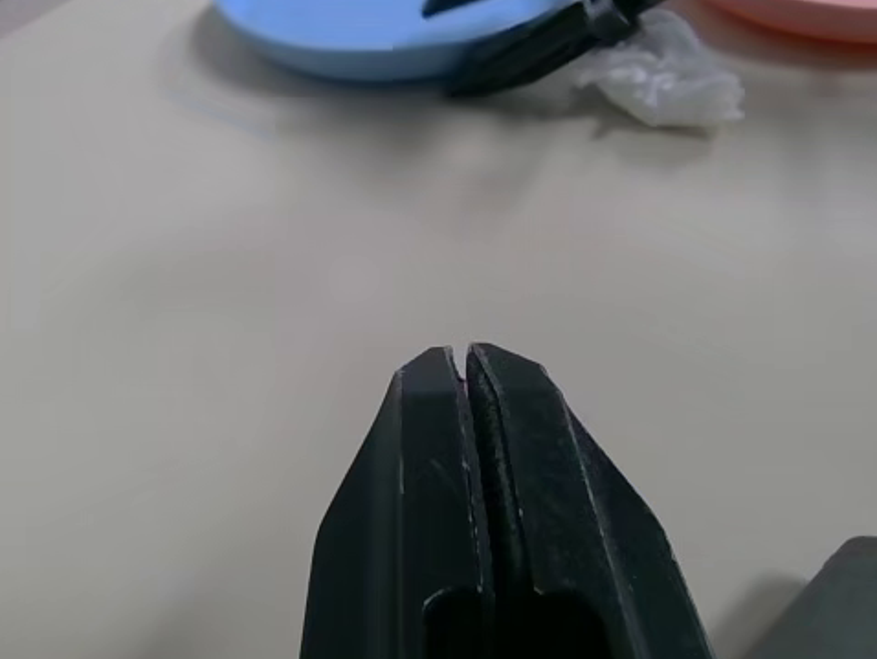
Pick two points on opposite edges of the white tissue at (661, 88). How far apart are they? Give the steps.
Physical size ≈ 4.1 cm
Edges: (633, 114), (706, 49)
Size in the image = √((706 − 633)² + (114 − 49)²) = 98 px
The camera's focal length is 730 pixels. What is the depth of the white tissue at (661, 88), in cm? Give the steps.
Depth = focal length × physical size / size in the image = 730 × 4.1 / 98 = 30.5 cm
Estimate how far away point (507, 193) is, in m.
0.269
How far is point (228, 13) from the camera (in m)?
0.362
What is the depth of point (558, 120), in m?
0.301
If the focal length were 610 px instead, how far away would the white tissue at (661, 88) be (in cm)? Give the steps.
Depth = focal length × physical size / size in the image = 610 × 4.1 / 98 = 25.5 cm
